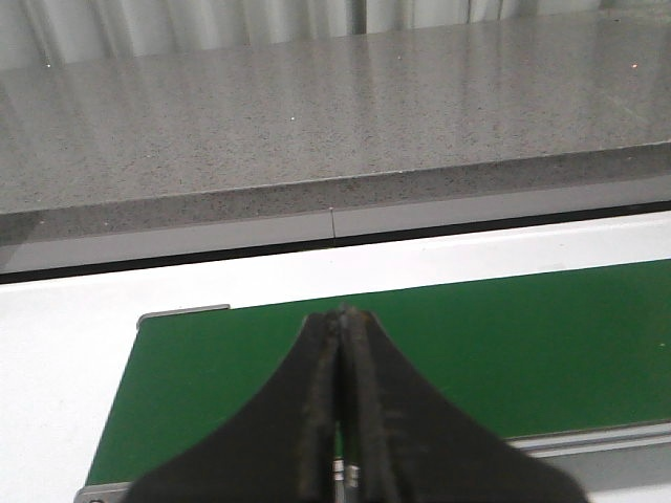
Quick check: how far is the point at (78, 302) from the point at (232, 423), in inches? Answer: Approximately 22.8 inches.
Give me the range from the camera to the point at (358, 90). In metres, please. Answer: Approximately 0.798 metres.
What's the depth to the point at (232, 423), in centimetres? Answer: Approximately 7.2 centimetres.
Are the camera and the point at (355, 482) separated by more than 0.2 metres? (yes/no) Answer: No.
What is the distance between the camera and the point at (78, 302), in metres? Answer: Approximately 0.578 metres.
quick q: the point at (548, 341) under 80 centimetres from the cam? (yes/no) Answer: Yes.
